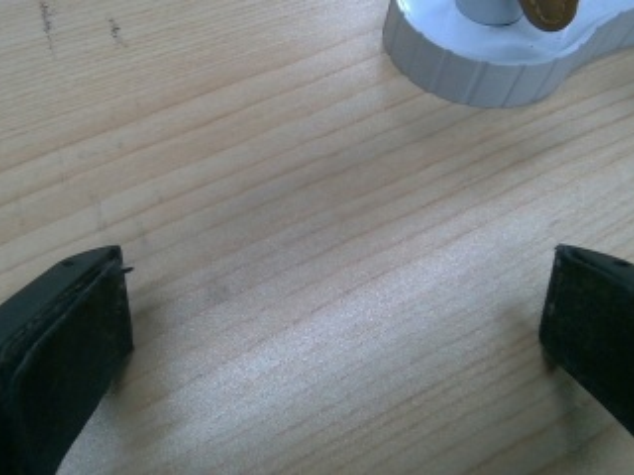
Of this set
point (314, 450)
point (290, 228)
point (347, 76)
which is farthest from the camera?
point (347, 76)

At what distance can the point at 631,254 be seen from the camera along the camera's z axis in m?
0.110

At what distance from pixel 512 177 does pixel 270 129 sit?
6.7 cm

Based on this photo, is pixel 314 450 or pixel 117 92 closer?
pixel 314 450

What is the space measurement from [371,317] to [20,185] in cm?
9.9

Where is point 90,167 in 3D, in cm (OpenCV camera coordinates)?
(-6.3, -1.9, 11.4)

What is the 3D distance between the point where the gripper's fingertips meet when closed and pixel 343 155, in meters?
0.031

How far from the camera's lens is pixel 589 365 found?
79 mm

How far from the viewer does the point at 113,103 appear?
0.125 metres

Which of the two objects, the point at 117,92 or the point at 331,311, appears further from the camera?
the point at 117,92

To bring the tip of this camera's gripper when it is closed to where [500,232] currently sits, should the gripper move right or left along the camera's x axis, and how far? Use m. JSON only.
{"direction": "right", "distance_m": 0.044}

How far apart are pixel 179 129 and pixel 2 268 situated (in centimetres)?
5.8

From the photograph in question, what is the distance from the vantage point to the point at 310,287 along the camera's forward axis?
0.102 metres

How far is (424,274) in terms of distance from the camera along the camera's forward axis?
10.5 cm

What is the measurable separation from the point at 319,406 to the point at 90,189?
0.081m

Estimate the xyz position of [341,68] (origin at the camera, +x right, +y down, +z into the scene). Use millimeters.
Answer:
(7, -53, 135)

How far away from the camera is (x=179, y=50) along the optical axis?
0.447 ft

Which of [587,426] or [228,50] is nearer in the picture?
[587,426]

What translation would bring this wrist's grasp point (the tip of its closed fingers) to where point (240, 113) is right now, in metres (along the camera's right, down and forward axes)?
(-0.024, -0.044, 0.011)

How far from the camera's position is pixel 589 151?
0.124 m

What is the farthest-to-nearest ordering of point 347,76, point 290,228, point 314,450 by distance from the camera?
point 347,76
point 290,228
point 314,450

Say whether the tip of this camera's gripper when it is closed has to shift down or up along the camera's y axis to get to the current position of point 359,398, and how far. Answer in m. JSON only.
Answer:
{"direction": "down", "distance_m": 0.026}

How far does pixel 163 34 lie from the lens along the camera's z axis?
13.9cm

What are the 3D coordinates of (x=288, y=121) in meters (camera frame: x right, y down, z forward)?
(-0.009, -0.034, 0.124)

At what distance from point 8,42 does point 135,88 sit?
1.99 inches

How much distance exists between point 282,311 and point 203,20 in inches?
4.14

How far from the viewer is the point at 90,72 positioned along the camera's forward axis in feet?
0.427
